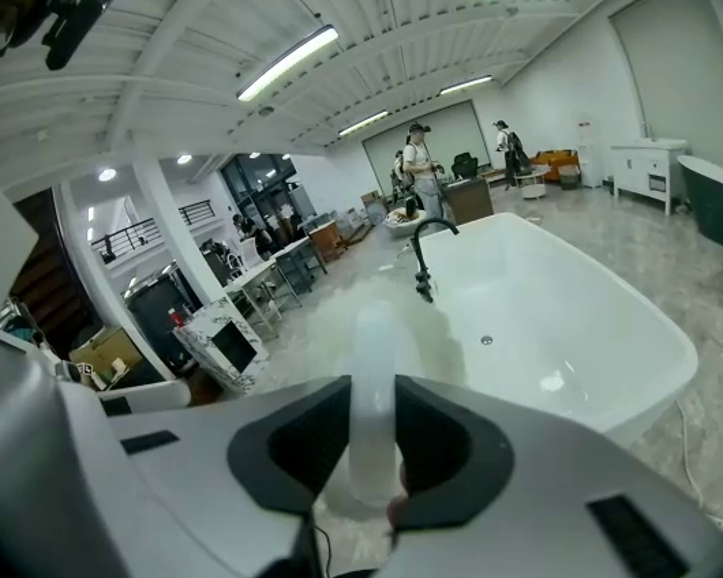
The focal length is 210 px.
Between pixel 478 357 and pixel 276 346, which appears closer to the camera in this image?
pixel 478 357

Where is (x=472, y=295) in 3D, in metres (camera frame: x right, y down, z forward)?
(0.785, 0.050, 1.348)

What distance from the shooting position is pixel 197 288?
194.1 cm

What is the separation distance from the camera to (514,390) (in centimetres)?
70.9

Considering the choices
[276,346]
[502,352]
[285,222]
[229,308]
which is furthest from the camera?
[285,222]

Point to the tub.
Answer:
(572, 323)

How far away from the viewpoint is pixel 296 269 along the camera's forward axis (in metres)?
3.15

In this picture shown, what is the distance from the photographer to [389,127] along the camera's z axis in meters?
4.72

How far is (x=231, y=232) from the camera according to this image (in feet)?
25.93

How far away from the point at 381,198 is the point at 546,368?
5.86 m

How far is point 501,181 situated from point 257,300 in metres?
6.10

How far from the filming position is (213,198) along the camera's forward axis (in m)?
7.32

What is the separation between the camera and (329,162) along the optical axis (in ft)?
18.34

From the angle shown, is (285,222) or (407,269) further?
(285,222)

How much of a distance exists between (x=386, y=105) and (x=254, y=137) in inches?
121.44

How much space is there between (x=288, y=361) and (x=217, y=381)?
0.80 m

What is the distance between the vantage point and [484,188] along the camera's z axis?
6.261ft

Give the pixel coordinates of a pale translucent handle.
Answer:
(373, 404)

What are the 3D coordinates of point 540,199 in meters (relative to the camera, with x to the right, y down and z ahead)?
(2.972, -1.461, 2.550)
